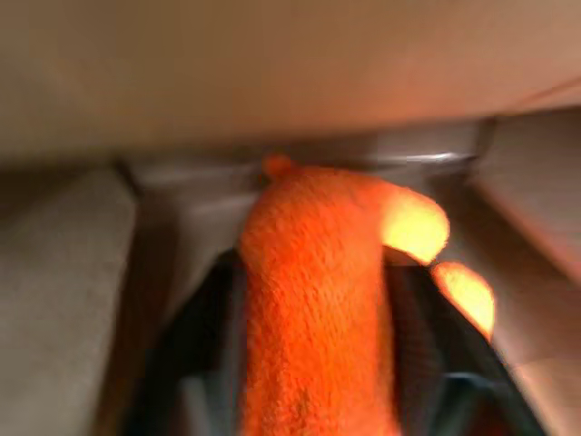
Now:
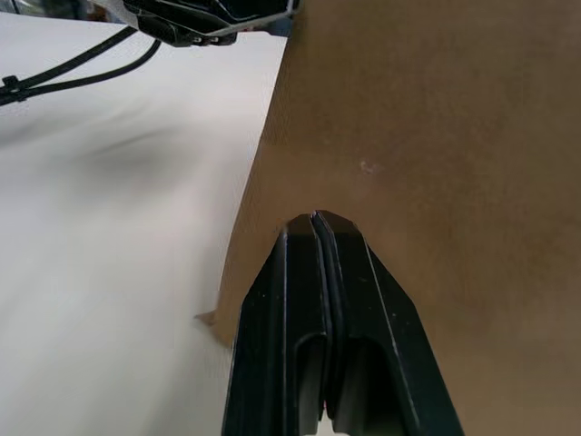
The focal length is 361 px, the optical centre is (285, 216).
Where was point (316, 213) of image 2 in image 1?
moved
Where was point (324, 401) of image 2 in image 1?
on the gripper
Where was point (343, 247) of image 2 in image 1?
on the gripper
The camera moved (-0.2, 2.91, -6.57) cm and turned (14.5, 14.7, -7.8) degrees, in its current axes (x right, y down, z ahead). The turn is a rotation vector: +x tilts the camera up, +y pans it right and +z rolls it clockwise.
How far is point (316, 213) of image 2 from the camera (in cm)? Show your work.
Same point in image 1: it moved, so can't triangulate
Estimated depth ~ 8.3 cm
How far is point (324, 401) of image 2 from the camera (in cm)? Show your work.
Same point in image 1: it moves with the camera, so can't triangulate
Estimated depth ~ 6.5 cm
